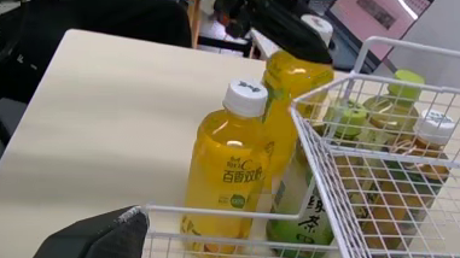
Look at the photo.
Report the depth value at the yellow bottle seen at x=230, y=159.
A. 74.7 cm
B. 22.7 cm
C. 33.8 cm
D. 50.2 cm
C.
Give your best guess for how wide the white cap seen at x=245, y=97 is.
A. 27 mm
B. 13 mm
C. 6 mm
A.
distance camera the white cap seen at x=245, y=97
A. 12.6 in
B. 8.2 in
A.
